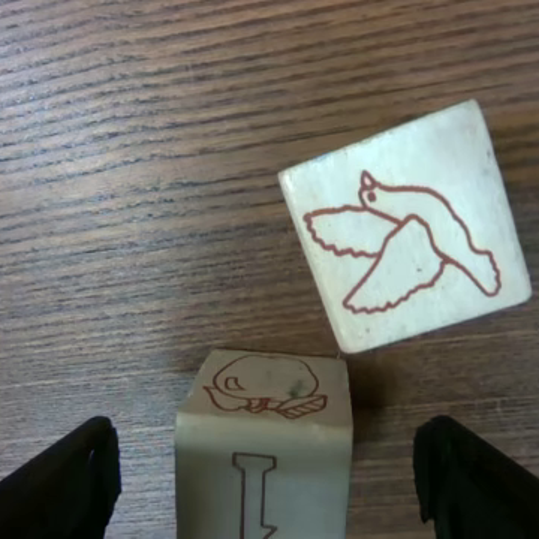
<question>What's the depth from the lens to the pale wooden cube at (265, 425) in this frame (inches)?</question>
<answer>roughly 3.2 inches</answer>
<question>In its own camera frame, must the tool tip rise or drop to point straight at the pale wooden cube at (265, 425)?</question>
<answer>up</answer>
